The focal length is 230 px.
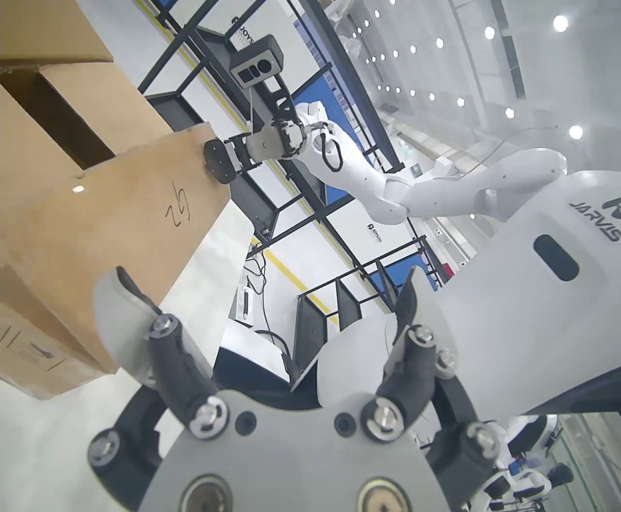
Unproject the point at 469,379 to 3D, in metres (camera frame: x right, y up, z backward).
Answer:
(0.237, -0.164, -0.306)

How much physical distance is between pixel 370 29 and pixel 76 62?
20.401 feet

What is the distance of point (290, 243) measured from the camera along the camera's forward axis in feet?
7.650

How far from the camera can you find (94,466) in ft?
0.178

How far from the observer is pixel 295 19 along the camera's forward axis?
81.84 inches

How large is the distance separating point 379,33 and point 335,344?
626.2 centimetres

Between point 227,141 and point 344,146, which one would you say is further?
point 344,146

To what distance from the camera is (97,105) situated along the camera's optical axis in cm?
23.0

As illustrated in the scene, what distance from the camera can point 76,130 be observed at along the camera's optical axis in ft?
0.717

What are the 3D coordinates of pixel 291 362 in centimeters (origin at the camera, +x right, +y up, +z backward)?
(-2.4, -44.3, -100.0)

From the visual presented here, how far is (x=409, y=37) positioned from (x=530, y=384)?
642.3cm

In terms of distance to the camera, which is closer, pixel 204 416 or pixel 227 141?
pixel 204 416

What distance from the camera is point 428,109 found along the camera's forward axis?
16.830 ft

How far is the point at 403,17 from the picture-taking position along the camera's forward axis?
4.079 meters

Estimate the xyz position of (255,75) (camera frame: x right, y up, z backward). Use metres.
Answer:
(-0.054, 0.243, -0.296)

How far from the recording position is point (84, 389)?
0.251 m

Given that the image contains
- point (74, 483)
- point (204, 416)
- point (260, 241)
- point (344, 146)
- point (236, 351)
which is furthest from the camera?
point (260, 241)

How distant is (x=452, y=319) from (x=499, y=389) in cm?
10.4

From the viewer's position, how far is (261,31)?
7.014ft

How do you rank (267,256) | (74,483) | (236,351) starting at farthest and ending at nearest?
(267,256) → (236,351) → (74,483)

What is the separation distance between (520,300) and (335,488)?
1.128ft

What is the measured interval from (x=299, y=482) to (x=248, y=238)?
0.678 meters

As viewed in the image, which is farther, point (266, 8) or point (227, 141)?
point (266, 8)
